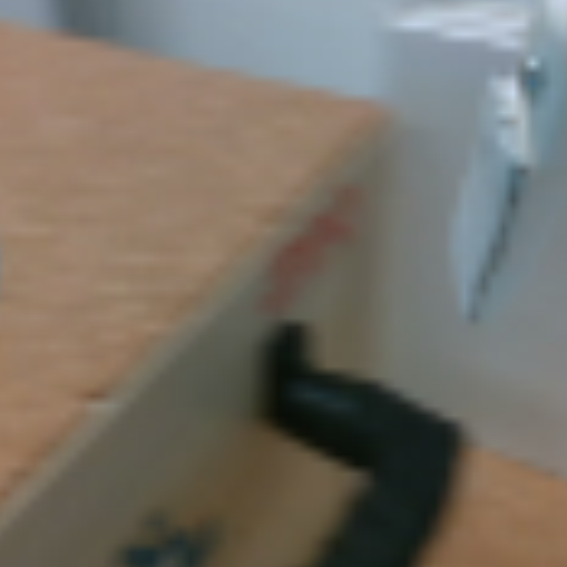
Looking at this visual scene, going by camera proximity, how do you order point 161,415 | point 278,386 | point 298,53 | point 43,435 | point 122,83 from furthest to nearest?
point 298,53, point 122,83, point 278,386, point 161,415, point 43,435

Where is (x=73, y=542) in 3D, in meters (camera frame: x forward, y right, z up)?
(0.290, -0.059, -0.073)

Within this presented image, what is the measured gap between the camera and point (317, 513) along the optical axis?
476 mm

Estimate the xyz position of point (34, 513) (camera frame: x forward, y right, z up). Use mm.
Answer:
(267, -64, -59)

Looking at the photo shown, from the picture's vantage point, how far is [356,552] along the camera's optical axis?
1.073 ft

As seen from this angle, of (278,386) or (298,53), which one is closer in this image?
(278,386)

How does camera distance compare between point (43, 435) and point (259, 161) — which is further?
point (259, 161)

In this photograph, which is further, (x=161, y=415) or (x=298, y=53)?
(x=298, y=53)

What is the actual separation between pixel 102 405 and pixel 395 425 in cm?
12.7

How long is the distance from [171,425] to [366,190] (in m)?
0.151

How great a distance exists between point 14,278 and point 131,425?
2.62 inches

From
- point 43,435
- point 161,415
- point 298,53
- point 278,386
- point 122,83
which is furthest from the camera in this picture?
point 298,53

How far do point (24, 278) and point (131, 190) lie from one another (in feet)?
0.209

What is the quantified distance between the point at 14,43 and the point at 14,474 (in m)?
0.286

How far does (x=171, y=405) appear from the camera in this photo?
323 mm

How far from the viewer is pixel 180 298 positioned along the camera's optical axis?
325 millimetres

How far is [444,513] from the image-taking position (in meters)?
0.354

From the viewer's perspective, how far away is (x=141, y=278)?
33.3 centimetres

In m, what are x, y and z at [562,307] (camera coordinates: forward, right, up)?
(0.514, 0.137, -0.012)

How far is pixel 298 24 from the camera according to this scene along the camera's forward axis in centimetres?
80.7

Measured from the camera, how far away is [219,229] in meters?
0.358

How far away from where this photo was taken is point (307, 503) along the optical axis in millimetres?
464

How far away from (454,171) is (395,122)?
37 millimetres
